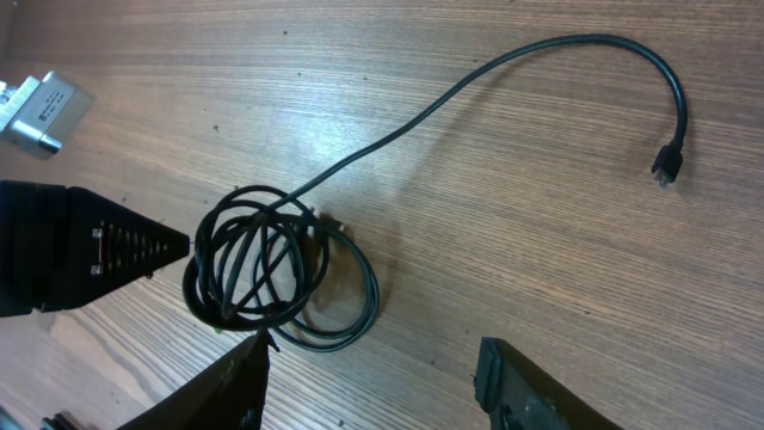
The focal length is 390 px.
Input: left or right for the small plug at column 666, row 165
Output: right
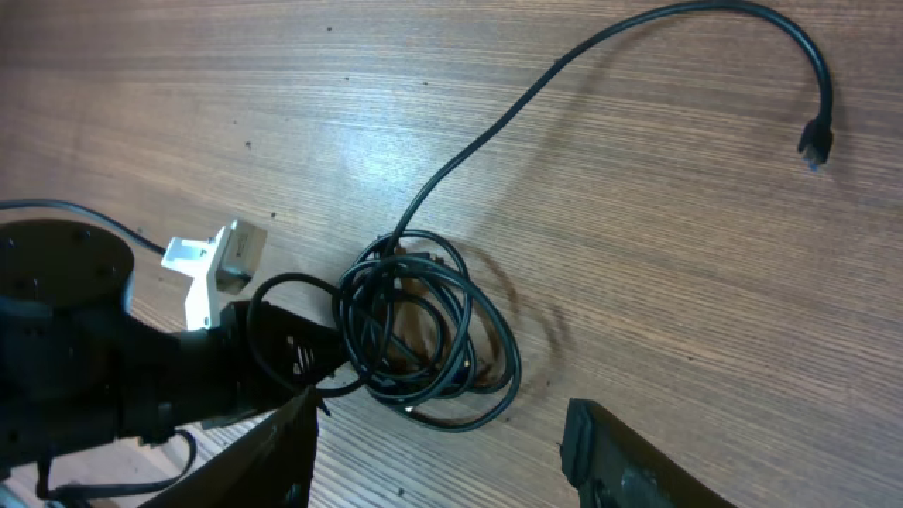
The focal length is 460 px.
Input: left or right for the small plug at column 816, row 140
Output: right
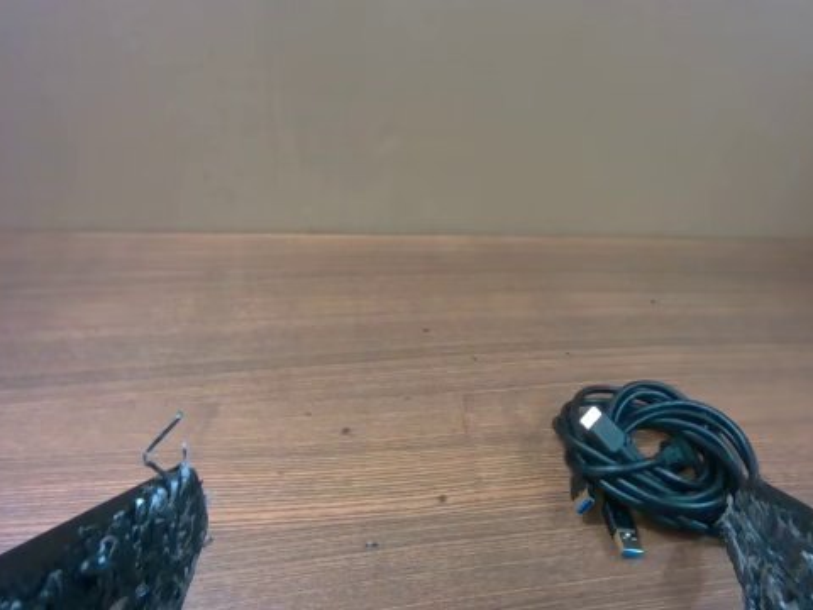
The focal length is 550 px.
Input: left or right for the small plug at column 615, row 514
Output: right
